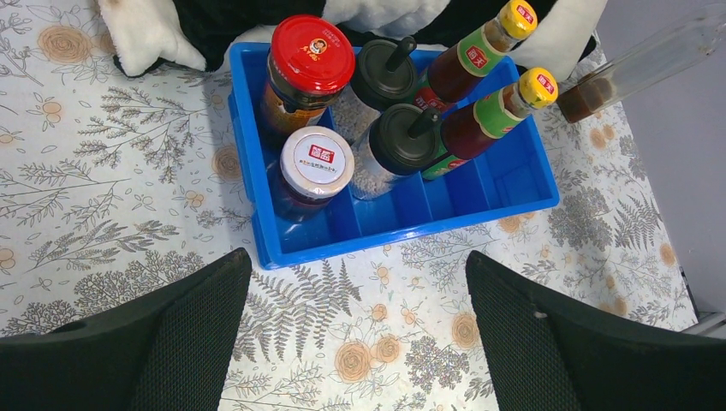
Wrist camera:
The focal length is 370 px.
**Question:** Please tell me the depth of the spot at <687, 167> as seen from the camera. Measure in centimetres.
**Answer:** 66.0 cm

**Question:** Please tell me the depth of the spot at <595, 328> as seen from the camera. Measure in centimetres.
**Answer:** 7.2 cm

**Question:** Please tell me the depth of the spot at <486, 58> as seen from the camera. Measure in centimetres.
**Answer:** 33.7 cm

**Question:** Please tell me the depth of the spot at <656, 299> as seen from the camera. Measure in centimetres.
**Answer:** 60.3 cm

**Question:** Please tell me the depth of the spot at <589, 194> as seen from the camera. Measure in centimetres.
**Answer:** 59.7 cm

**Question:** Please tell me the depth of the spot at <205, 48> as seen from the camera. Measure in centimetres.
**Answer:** 35.1 cm

